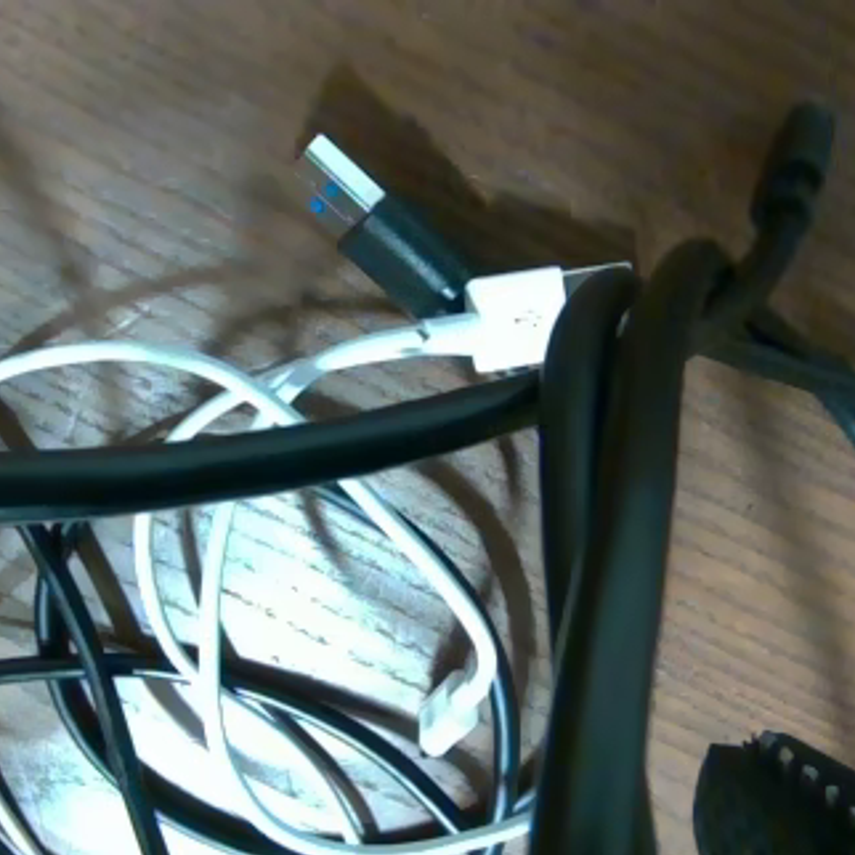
The estimated depth of the black USB plug @ (402, 253) from the camera is 126 mm.
The physical length of the black USB plug @ (402, 253) comes to roughly 34 mm.
The black USB plug @ (402, 253) measures 11 mm across.
